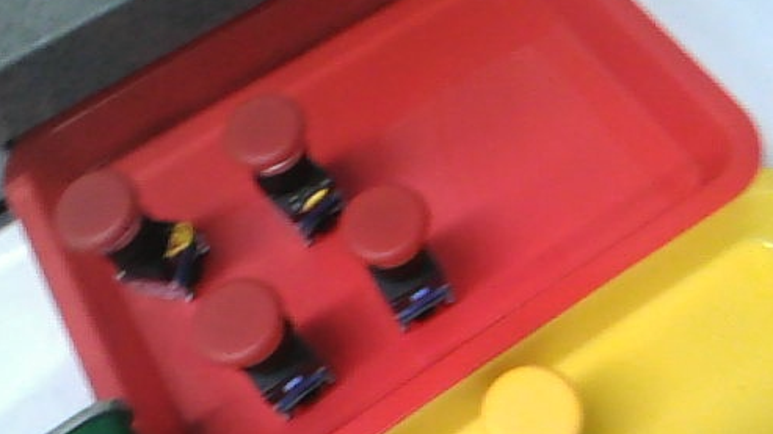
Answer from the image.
If the camera had to dodge the yellow tray located at 769,370, which way should it dodge, left or right? Answer: left
A vertical partition drawn in the image halfway between the yellow button located at 532,412 and the domed red button located at 386,221 splits the picture in two. Which part holds the domed red button located at 386,221: left or right? Answer: left
Panning which way, left or right, would be a mistake if you want the red tray located at 511,91 centred in the shot? Answer: left
Tapping the yellow button located at 532,412 on its left edge sends it which way, toward the centre or away from the centre of the image? Answer: away from the centre
